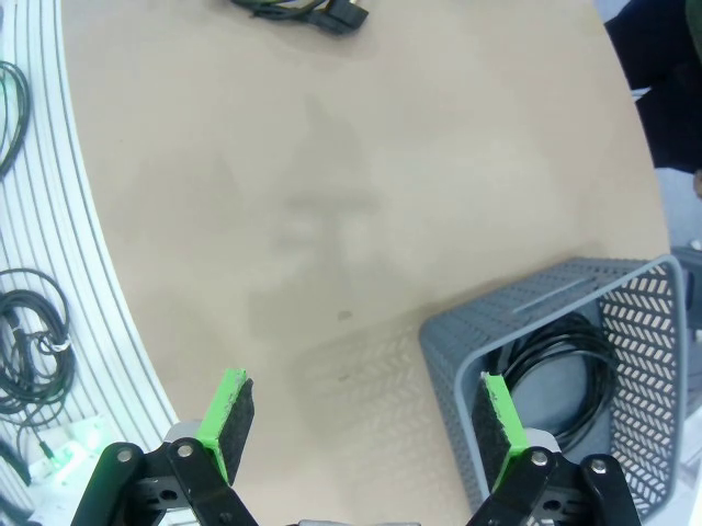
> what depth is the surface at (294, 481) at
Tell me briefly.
14.3 in from the camera.
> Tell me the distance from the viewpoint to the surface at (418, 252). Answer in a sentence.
It's about 13.8 in away.
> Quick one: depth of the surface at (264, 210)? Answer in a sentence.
The camera is 13.1 in from the surface at (264, 210).
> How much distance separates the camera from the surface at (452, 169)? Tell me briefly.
13.7 in, roughly.
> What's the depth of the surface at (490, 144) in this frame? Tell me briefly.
Maybe 13.7 in.
